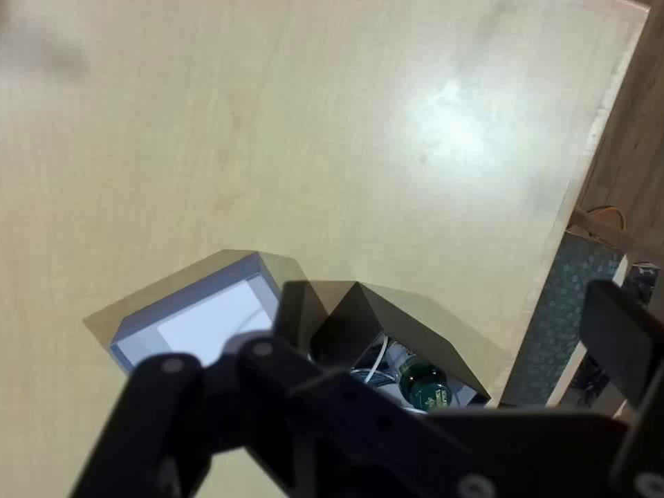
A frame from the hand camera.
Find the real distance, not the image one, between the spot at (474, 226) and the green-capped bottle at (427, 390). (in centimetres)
19.0
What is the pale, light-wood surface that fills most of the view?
Table
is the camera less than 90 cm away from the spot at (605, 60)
yes
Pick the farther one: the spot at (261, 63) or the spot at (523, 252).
spot at (523, 252)
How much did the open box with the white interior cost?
Can't tell from the photo
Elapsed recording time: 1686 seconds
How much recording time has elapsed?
The elapsed recording time is 1686 seconds.
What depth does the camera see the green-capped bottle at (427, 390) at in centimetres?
49.9
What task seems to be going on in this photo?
Handling items in boxes
